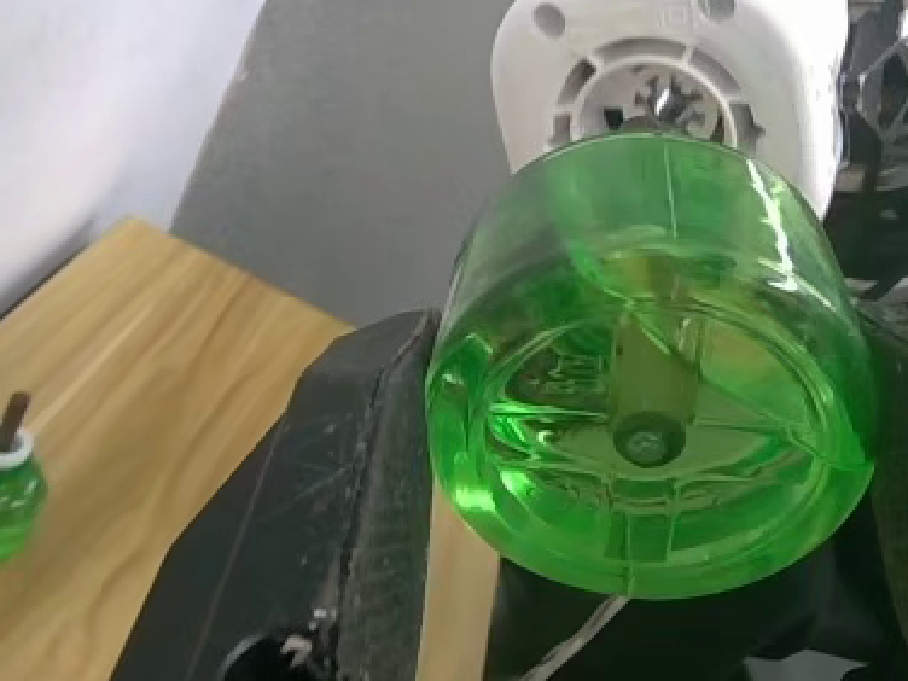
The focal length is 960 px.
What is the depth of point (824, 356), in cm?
8.8
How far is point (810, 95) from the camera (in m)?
0.148
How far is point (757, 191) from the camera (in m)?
0.100
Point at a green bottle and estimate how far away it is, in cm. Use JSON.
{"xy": [653, 392], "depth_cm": 9.1}
